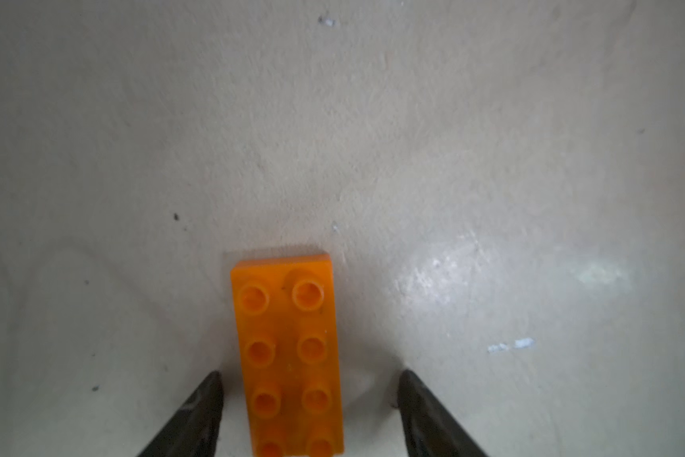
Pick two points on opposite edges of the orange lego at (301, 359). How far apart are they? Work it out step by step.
True size ≈ 3.0 cm
Endpoints: (241, 365), (337, 357)
Size in pixels = √((337 - 241)² + (365 - 357)²) = 96 px
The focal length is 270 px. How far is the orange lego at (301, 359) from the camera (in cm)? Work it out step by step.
Distance from the camera = focal length × true size / size in pixels = 270 × 3.0 / 96 = 8.4 cm
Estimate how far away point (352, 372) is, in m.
0.096
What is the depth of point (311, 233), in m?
0.089
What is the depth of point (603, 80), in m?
0.080
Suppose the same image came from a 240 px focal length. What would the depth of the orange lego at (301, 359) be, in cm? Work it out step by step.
Distance from the camera = focal length × true size / size in pixels = 240 × 3.0 / 96 = 7.5 cm
